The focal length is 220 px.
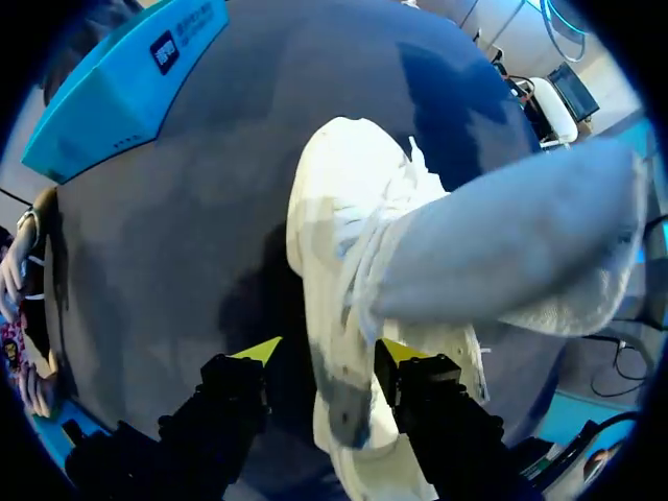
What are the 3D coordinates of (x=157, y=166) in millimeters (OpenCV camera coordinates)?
(-191, -97, 170)

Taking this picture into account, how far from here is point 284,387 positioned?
0.159 m

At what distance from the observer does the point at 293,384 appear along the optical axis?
160 mm

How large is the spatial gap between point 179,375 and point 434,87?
0.468 m

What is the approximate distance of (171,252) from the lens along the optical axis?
6.39 inches

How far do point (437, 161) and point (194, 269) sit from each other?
261 mm

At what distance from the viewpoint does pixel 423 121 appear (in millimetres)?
210

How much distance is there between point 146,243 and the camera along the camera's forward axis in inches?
6.28

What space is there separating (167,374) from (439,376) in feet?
0.738

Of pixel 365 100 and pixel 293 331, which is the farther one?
pixel 365 100

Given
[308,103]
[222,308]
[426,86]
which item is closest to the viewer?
[222,308]

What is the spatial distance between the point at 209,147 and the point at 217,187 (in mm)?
51

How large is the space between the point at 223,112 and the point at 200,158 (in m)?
0.064

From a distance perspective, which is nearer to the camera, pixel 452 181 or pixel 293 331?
pixel 293 331

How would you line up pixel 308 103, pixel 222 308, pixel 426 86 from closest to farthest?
1. pixel 222 308
2. pixel 308 103
3. pixel 426 86

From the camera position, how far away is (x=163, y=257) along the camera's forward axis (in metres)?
0.161

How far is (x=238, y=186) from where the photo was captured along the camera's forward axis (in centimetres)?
17.7

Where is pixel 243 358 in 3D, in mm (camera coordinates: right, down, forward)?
(-38, 44, 83)

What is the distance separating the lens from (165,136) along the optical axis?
175 millimetres

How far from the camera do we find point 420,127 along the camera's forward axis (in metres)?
0.208

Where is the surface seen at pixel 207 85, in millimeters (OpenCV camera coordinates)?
(-164, -224, 189)

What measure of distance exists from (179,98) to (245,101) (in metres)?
0.113

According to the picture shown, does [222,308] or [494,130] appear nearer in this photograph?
[222,308]
